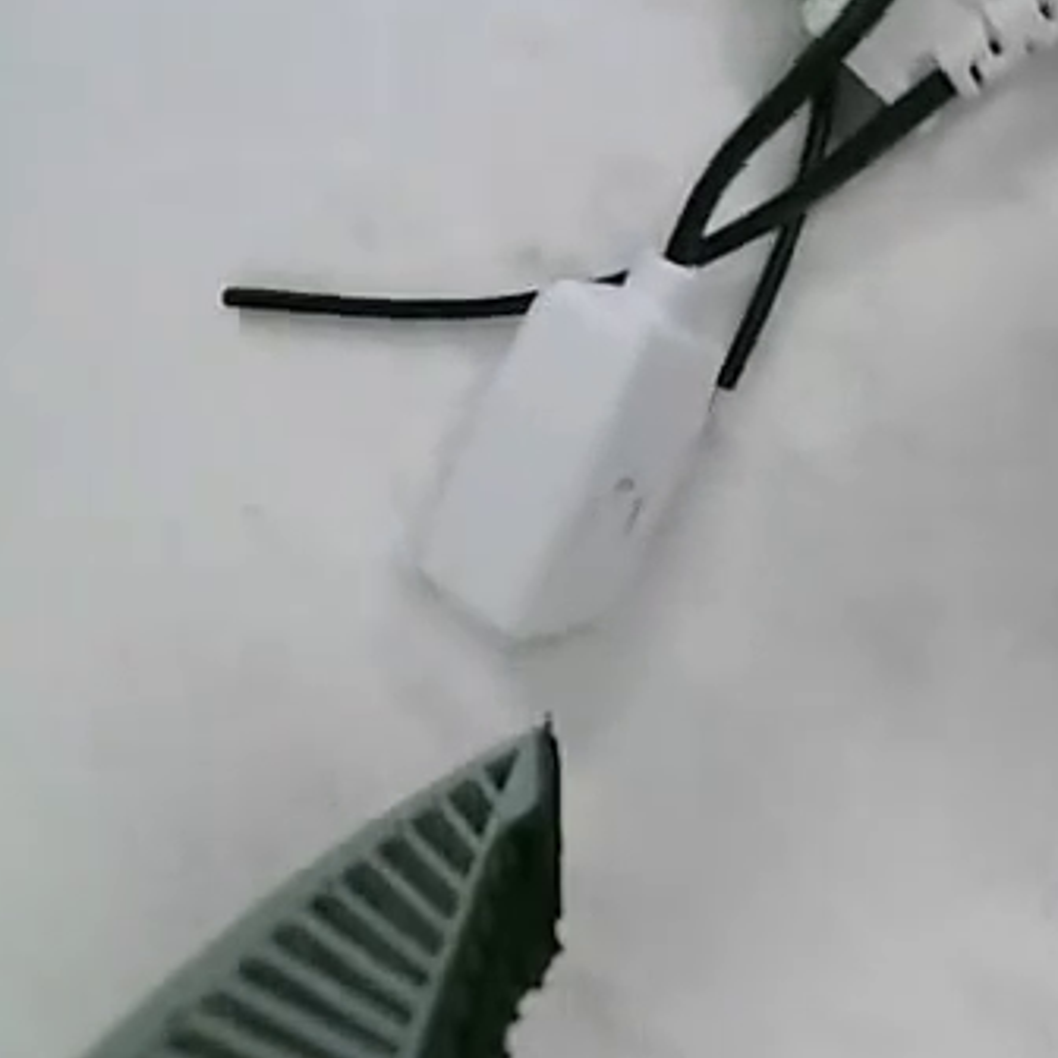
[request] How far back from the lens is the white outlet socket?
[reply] 19.1 cm
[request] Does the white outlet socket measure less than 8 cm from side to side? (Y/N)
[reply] Y
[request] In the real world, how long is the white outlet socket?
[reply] 5.6 cm
